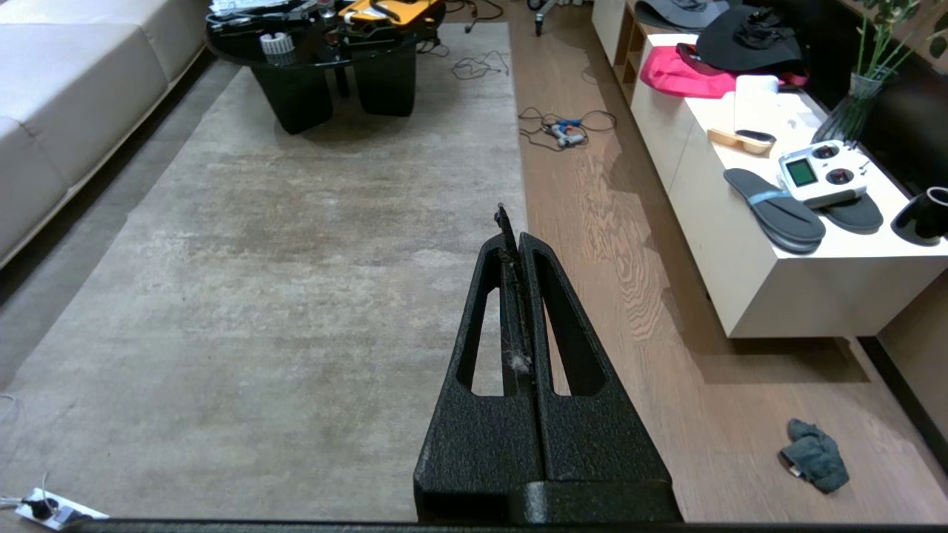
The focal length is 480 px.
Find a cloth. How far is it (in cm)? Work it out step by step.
Position in the image: (815, 454)
Endpoints: (797, 477), (830, 436)
Apparent size = √((830 - 797)² + (477 - 436)²) = 53 px
True size ≈ 11.6 cm
Depth = focal length × true size / apparent size = 480 × 11.6 / 53 = 105.1 cm
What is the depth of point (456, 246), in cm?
159.2
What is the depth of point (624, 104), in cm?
219.2
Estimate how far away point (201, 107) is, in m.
2.206
